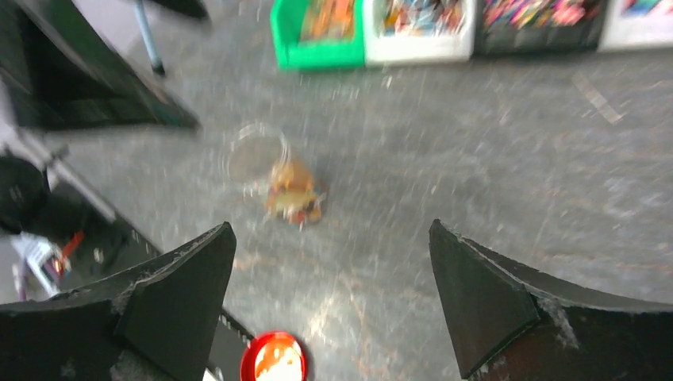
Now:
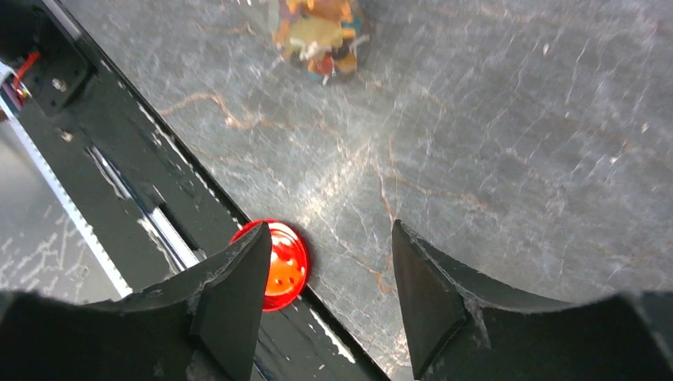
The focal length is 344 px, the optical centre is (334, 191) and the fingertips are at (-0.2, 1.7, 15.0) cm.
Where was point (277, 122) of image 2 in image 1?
[270, 260]
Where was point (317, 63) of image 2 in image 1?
[294, 217]
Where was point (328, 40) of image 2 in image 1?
[300, 202]
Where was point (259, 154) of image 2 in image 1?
[259, 285]
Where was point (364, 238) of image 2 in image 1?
[344, 334]
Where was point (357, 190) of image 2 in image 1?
[333, 299]
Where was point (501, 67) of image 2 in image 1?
[411, 204]
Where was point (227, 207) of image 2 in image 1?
[237, 330]
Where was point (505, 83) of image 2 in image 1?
[415, 213]
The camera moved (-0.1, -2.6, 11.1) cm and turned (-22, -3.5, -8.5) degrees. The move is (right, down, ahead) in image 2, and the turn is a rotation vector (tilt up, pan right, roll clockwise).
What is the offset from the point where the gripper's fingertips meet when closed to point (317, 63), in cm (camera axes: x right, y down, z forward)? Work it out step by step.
In image 1: (294, 217)
Lens distortion: small, but the point shifts too little to triangulate reliably
Estimated depth ≈ 23.3 cm
Right of the camera = (x - centre x) × depth / focal length = (317 - 334) × 23.3 / 344 = -1.2 cm
Down from the camera = (y - centre y) × depth / focal length = (63 - 191) × 23.3 / 344 = -8.7 cm
From the fingertips = (right, down, depth) - fingertips = (-1.2, -8.7, 23.3) - (-0.2, 1.7, 15.0) = (-1.0, -10.4, 8.3) cm
Between the fingers? no
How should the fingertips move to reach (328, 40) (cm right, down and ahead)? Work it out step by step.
In image 1: (300, 202)
Lens distortion: small, but the point shifts too little to triangulate reliably
Estimated depth ≈ 21.6 cm
Right of the camera = (x - centre x) × depth / focal length = (328 - 334) × 21.6 / 344 = -0.4 cm
Down from the camera = (y - centre y) × depth / focal length = (40 - 191) × 21.6 / 344 = -9.5 cm
From the fingertips = (right, down, depth) - fingertips = (-0.4, -9.5, 21.6) - (-0.2, 1.7, 15.0) = (-0.2, -11.2, 6.6) cm
Between the fingers? no
